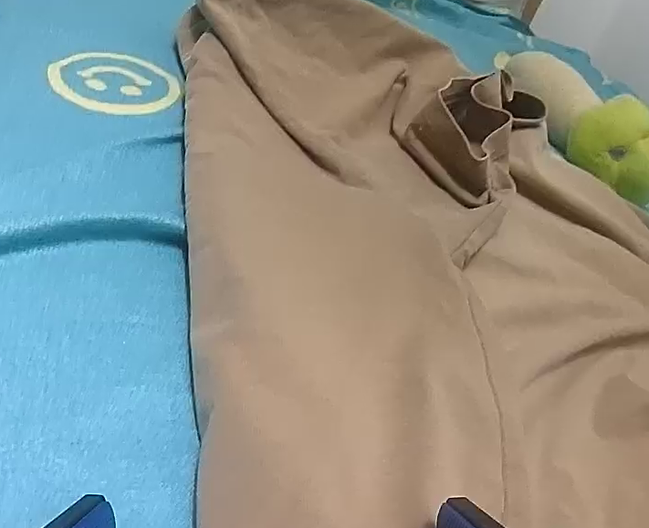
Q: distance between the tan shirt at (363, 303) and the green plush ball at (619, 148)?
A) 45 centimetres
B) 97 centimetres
A
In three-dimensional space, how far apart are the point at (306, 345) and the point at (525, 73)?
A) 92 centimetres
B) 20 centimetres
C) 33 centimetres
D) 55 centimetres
D
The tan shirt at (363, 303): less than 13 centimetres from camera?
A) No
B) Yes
A
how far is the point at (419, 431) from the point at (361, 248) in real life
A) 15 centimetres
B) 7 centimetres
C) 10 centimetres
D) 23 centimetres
C
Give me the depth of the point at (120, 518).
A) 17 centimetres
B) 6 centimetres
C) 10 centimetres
A
